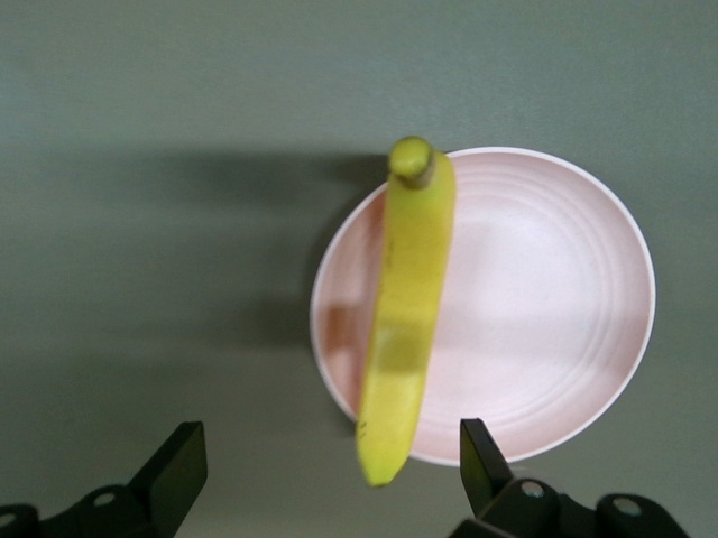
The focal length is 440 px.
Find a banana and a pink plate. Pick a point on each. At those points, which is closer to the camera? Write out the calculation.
Banana: at (422, 184), depth ≈ 17.7 cm
Pink plate: at (550, 299), depth ≈ 26.4 cm
Compare the depths: 17.7 < 26.4
Closer to the camera: banana
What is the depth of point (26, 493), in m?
0.322
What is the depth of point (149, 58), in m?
0.241
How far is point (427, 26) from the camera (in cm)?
23.4
